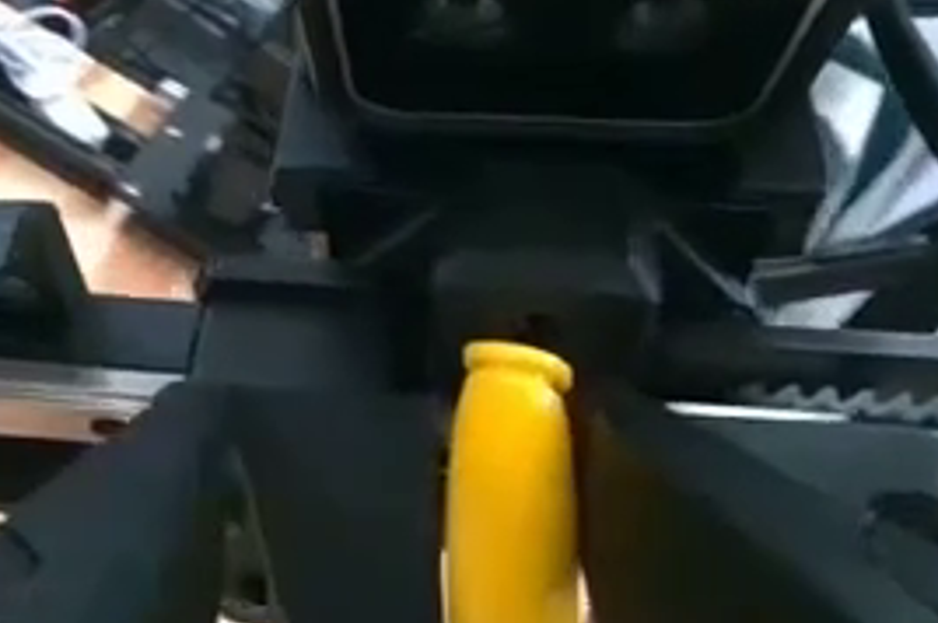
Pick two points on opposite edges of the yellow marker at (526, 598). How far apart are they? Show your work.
Actual size ≈ 1.2 cm
Edge pixels: (442, 598), (582, 598)
Size in the image = 582 - 442 = 140 px
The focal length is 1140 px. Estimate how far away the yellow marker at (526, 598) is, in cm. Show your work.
Depth = focal length · actual size / size in the image = 1140 · 1.2 / 140 = 9.8 cm
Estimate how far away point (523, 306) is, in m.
0.115
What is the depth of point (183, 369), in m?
0.138
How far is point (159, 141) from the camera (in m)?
0.721
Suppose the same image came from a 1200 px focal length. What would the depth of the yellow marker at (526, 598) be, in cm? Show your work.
Depth = focal length · actual size / size in the image = 1200 · 1.2 / 140 = 10.3 cm
